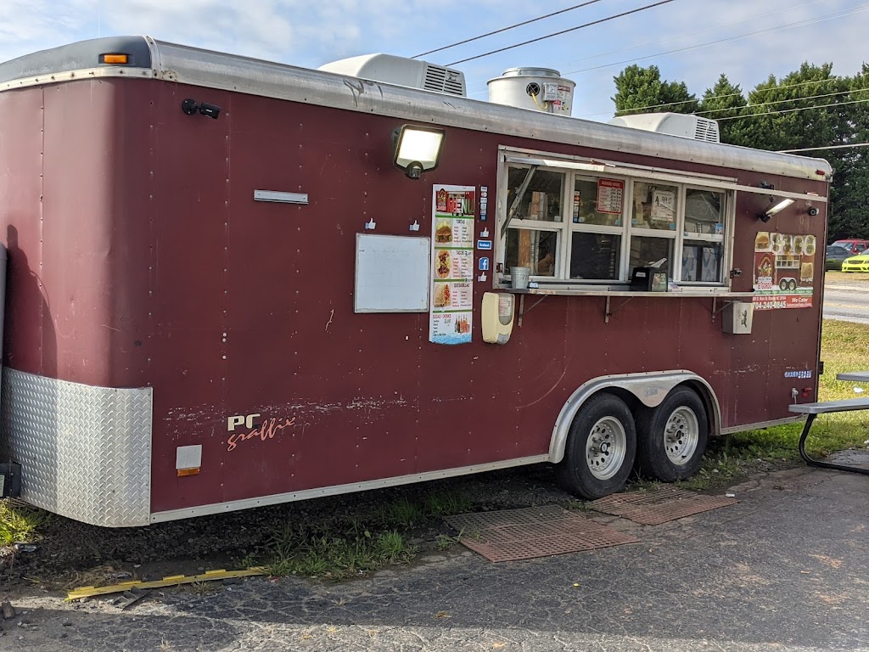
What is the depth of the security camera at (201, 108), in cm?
416.4
